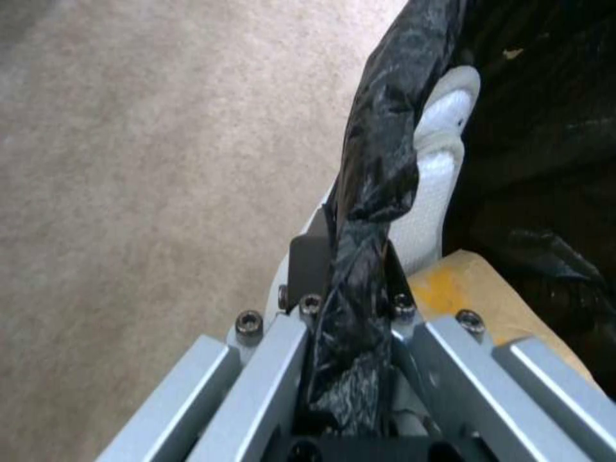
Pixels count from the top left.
The distance between the lens and the spot at (102,234) is 42 centimeters.
Relative to the camera, the spot at (220,317) sits at a depth of 42 centimeters.
From the viewpoint of this photo, the spot at (131,147) is 48 centimeters away.
The distance from the camera to the spot at (218,289) is 43 centimeters.
The spot at (17,271) has a depth from the camera of 38 centimeters.
From the viewpoint of this photo, the spot at (133,137) is 49 centimeters away.
Looking through the camera, the spot at (457,296) is about 18 centimeters away.
